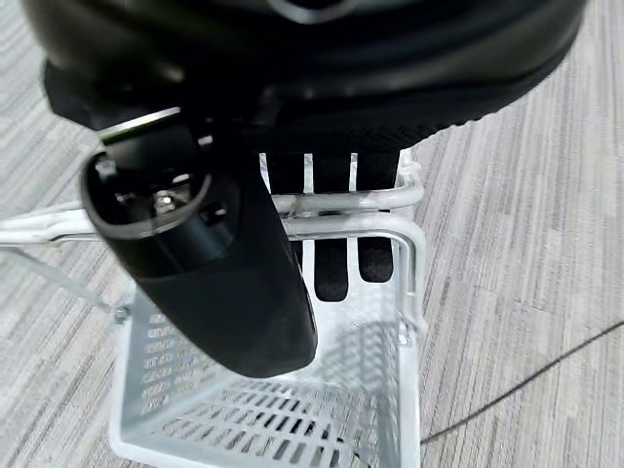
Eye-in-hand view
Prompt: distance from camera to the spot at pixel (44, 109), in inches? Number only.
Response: 37.5

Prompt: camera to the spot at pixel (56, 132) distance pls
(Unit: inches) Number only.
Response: 35.7

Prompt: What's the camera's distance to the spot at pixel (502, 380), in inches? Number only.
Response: 22.6

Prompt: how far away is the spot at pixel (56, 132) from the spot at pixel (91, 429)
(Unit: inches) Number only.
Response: 34.0

